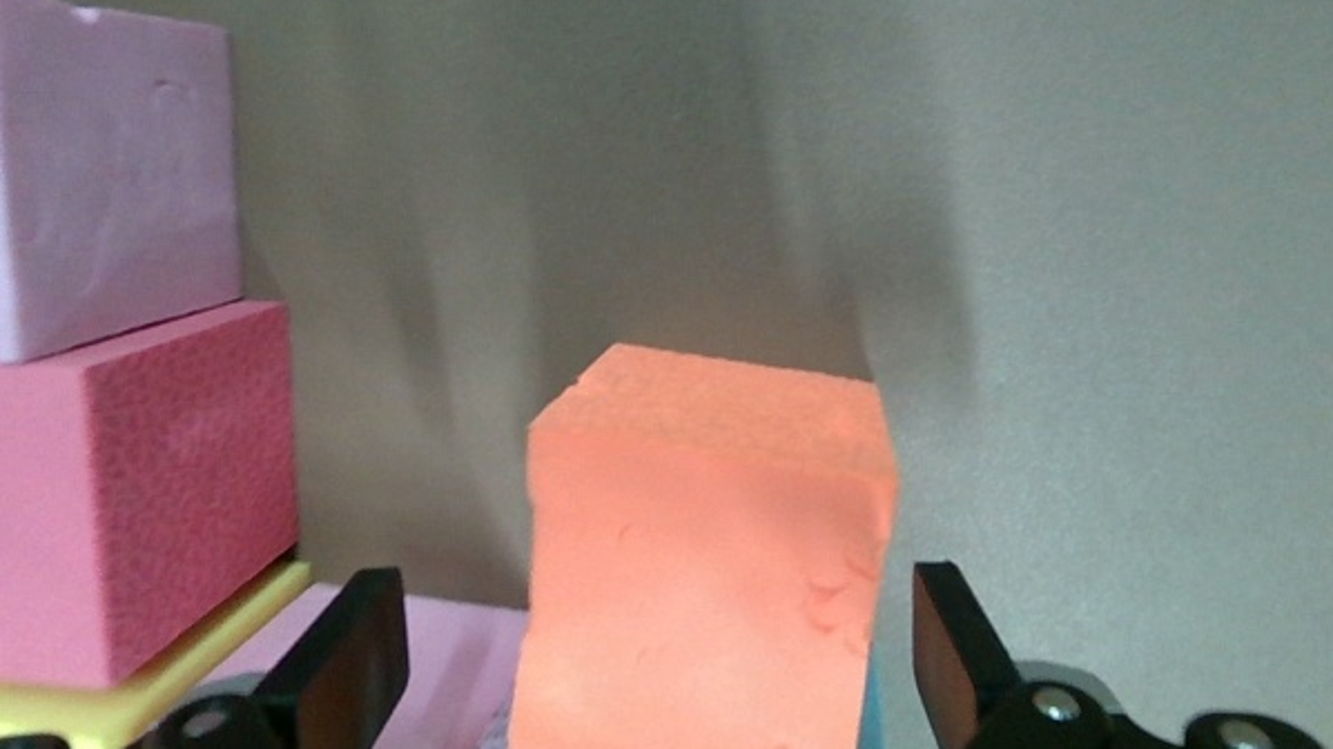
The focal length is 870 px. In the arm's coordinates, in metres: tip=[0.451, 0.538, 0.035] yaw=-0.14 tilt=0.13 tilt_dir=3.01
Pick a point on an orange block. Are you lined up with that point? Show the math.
Orange block: pixel (705, 585)
Going straight down, the gripper lands at: (662, 576)
Error right in the picture ≈ 0.012 m
Error up in the picture ≈ 0.011 m
Picture right, in the arm's axes = (cos(yaw), sin(yaw)) = (cos(-0.14), sin(-0.14)) = (0.990, -0.140)
Picture up, in the arm's axes = (-sin(yaw), cos(yaw)) = (0.140, 0.990)
Move = error right · picture right + error up · picture up = 0.012 · (0.990, -0.140) + 0.011 · (0.140, 0.990) = (0.013, 0.009) m
New position = tip + move = (0.451, 0.538) + (0.013, 0.009) = (0.464, 0.547) m
Distance to move = √(0.013² + 0.009²) = 0.016 m
Lined up (within 0.02 m)? 0.016 < 0.02, so yes
